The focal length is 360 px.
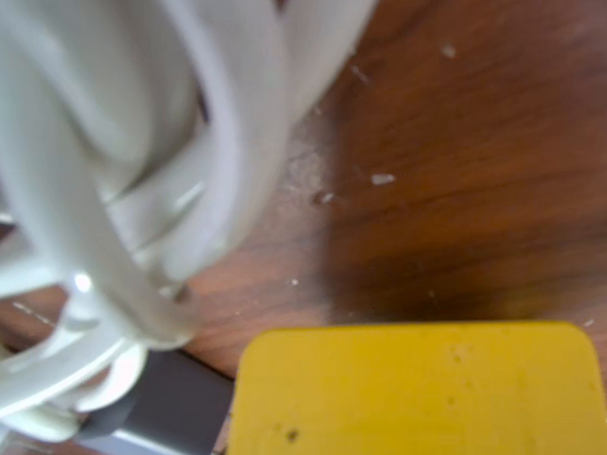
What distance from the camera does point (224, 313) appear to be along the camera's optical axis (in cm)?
11.5

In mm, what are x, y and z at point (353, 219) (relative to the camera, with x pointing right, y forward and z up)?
(11, 76, 2)

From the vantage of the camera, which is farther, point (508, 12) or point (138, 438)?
point (138, 438)

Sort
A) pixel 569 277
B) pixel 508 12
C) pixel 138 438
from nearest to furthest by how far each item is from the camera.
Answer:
1. pixel 508 12
2. pixel 569 277
3. pixel 138 438

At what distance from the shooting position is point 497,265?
0.244 ft

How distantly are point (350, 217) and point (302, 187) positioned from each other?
12mm

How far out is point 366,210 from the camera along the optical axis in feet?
0.24

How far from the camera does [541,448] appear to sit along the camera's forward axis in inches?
2.00

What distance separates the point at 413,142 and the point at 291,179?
0.083 ft

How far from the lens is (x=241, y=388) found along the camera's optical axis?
0.220 feet

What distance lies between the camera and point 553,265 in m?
0.07

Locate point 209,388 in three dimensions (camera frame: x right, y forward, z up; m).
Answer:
(-0.030, 0.141, -0.051)

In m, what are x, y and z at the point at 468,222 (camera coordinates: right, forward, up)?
(0.034, 0.068, 0.001)

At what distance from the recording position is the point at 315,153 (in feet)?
0.22

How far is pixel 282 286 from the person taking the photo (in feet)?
0.33

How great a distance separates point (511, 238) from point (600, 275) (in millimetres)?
24

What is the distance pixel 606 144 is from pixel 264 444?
0.07m

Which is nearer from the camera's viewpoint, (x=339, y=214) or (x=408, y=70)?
(x=408, y=70)

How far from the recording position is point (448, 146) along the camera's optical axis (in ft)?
0.19

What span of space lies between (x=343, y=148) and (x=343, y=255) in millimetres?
28

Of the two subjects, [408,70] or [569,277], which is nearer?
[408,70]

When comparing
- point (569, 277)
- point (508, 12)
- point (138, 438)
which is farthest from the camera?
point (138, 438)
